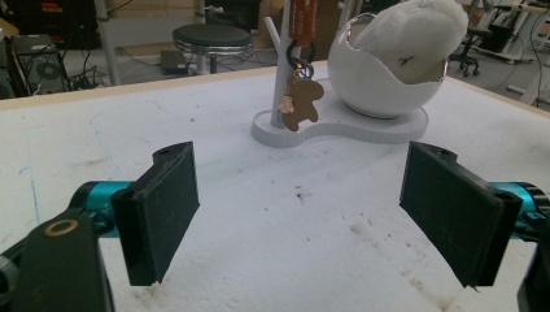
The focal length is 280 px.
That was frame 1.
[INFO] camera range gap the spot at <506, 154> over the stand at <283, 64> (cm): 8
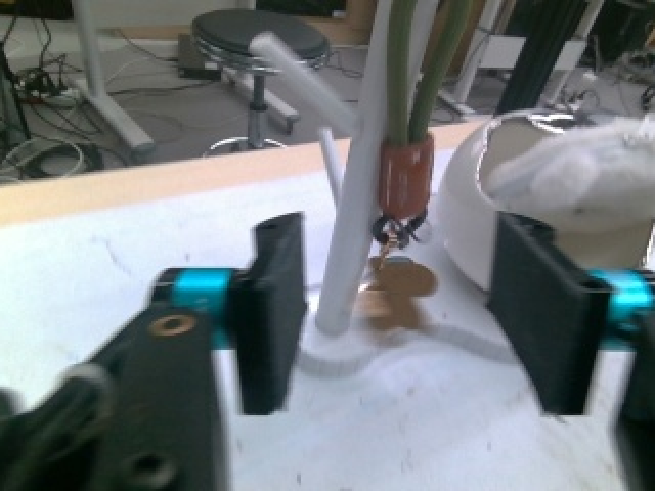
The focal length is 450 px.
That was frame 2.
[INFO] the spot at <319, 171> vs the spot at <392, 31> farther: spot at <319, 171>
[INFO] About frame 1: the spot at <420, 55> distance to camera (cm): 31
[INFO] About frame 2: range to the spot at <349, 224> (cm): 21
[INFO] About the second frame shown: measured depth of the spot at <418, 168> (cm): 18
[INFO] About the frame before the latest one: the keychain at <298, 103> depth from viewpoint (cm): 27
